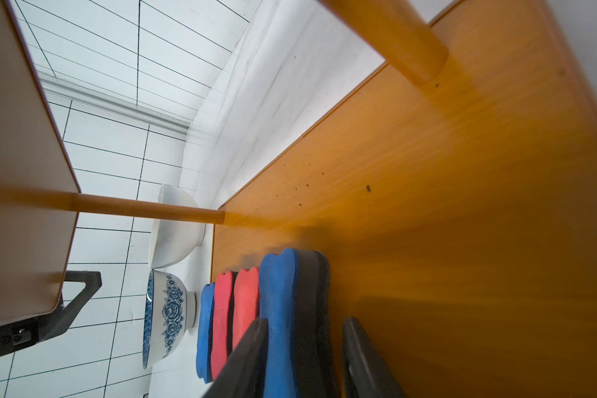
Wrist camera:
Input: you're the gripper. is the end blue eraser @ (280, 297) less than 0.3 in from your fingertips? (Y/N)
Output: N
